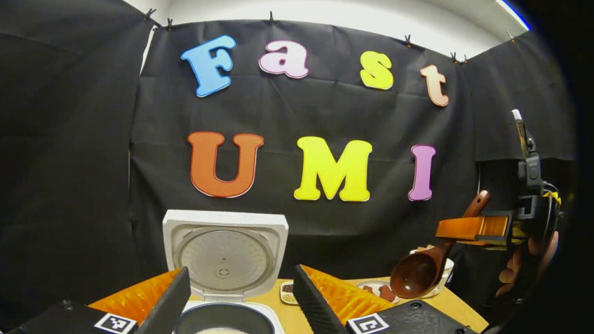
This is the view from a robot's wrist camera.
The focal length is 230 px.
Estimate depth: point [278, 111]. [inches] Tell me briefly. The distance between the lens and point [278, 111] is 35.7 inches.
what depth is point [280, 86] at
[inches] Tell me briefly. From the lens, point [280, 86] is about 35.6 inches away.
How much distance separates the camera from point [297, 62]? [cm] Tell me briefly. In this image, the depth of point [297, 62] is roughly 91.1 centimeters.
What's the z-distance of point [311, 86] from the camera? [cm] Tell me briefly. Point [311, 86] has a depth from the camera of 92.1 centimeters.
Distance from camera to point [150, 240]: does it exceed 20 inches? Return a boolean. true
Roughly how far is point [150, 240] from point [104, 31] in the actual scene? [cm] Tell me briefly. Point [150, 240] and point [104, 31] are 105.3 centimeters apart.
